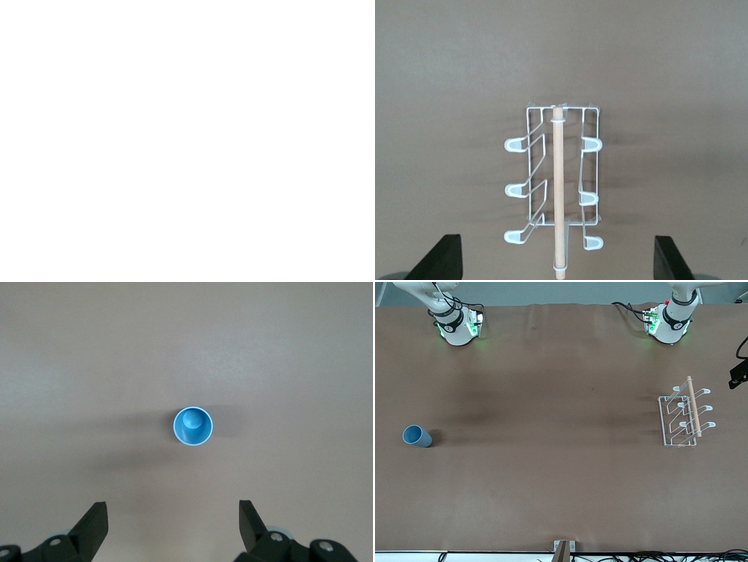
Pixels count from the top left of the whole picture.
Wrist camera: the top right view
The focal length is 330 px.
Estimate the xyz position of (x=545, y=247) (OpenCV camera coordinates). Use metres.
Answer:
(-0.031, 0.216, 0.662)

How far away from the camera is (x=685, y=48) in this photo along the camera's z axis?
1.897 ft

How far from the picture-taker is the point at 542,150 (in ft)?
2.049

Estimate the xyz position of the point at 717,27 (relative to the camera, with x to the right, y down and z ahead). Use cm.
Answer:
(28.3, -20.4, 56.9)

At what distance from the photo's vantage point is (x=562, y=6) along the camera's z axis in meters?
0.577

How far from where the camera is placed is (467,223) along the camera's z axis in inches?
25.99

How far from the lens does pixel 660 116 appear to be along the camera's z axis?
0.603 m

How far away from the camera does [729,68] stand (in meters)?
0.581

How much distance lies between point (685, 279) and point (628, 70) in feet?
1.685

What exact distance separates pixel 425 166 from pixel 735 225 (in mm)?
622

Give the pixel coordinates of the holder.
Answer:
(556, 249)

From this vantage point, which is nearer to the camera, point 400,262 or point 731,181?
point 731,181

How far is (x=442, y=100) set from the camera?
24.35 inches

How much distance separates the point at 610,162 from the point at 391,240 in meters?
0.468

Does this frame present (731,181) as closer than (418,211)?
Yes

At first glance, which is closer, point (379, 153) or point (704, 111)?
point (704, 111)

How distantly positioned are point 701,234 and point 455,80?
56.2 cm

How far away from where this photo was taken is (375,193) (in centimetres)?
65.7
